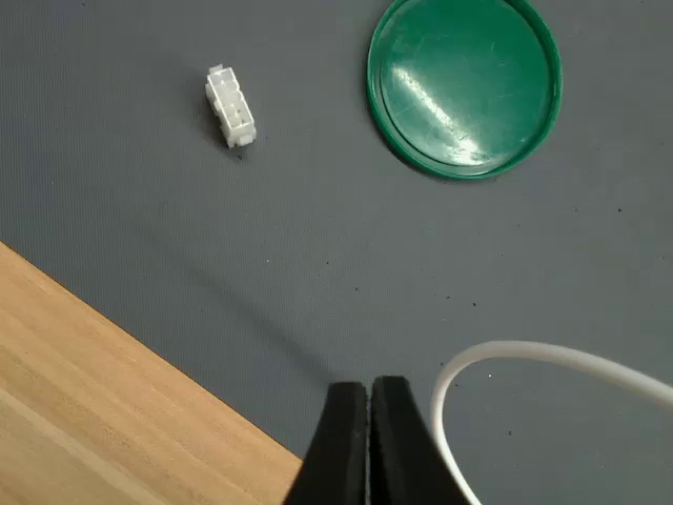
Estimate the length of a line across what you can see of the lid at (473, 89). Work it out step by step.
Physical size: about 8.4 cm
Edges: (368, 89), (561, 89)
Apparent size = 561 - 368 = 193 px
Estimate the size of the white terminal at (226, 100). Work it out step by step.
Physical size: about 3.2 cm
Edges: (213, 67), (245, 144)
Apparent size = sqrt((245 - 213)^2 + (144 - 67)^2) = 83 px
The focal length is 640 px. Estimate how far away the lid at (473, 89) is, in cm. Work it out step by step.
Distance from the camera = focal length * physical size / apparent size = 640 * 8.4 / 193 = 27.9 cm
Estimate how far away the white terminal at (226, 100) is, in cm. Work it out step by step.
Distance from the camera = focal length * physical size / apparent size = 640 * 3.2 / 83 = 24.7 cm
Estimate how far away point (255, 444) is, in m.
0.250
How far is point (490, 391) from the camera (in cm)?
26.7
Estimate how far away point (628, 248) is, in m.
0.280
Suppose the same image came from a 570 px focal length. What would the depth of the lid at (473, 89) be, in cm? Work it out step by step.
Distance from the camera = focal length * physical size / apparent size = 570 * 8.4 / 193 = 24.8 cm
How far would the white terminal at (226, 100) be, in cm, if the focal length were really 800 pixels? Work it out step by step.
Distance from the camera = focal length * physical size / apparent size = 800 * 3.2 / 83 = 30.8 cm
